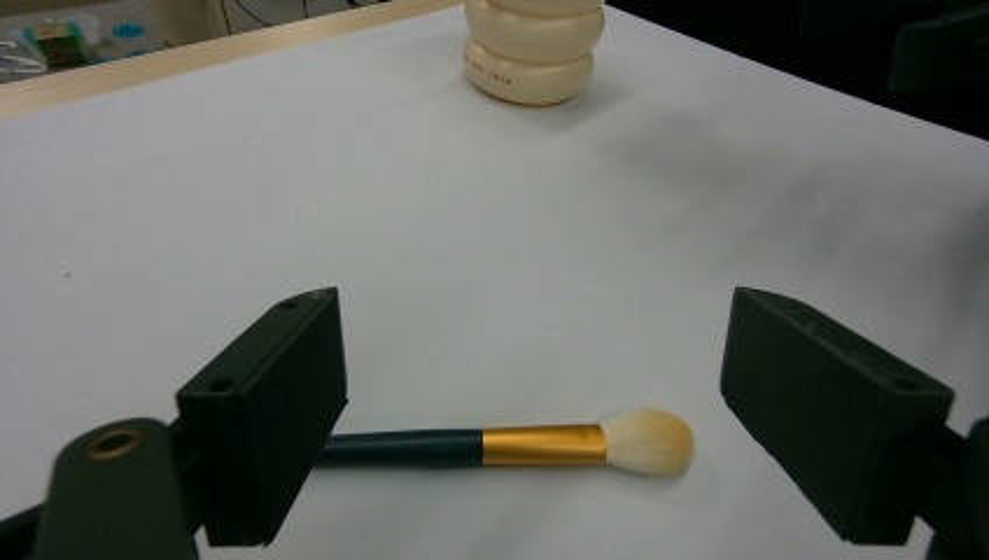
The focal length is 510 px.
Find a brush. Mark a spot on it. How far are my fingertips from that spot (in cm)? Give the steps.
Where the fingertips would meet: pixel (537, 313), depth ≈ 11.4 cm
Brush: pixel (640, 442), depth ≈ 18.7 cm
Forward = object depth - fingertip depth = 18.7 - 11.4 = 7.3 cm
Right of the fingertips ≈ 4.5 cm
Down from the fingertips ≈ 5.3 cm
Distance = sqrt(forward^2 + right^2 + down^2) = sqrt(7.3^2 + 4.5^2 + 5.3^2) = 10.1 cm
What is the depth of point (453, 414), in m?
0.202
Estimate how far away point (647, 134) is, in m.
0.379
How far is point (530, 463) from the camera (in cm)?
18.6
